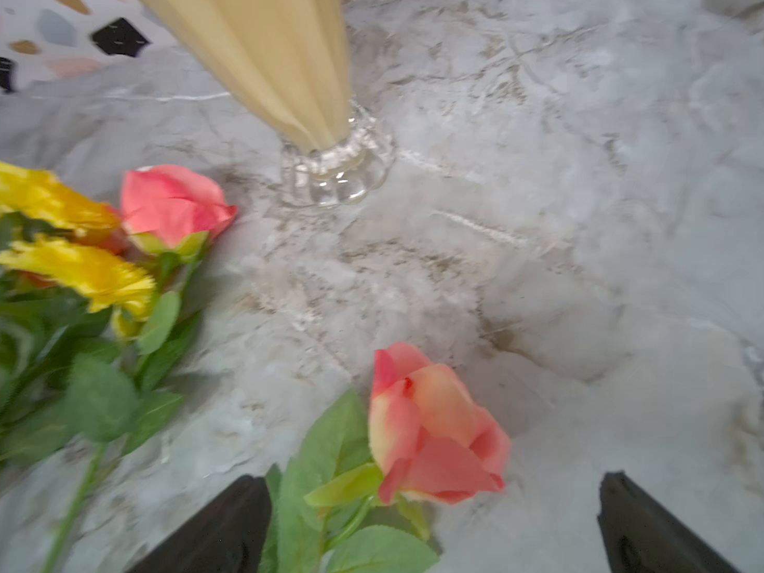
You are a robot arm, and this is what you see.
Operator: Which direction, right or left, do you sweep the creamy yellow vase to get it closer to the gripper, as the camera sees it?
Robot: right
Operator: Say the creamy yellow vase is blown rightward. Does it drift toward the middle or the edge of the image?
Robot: the middle
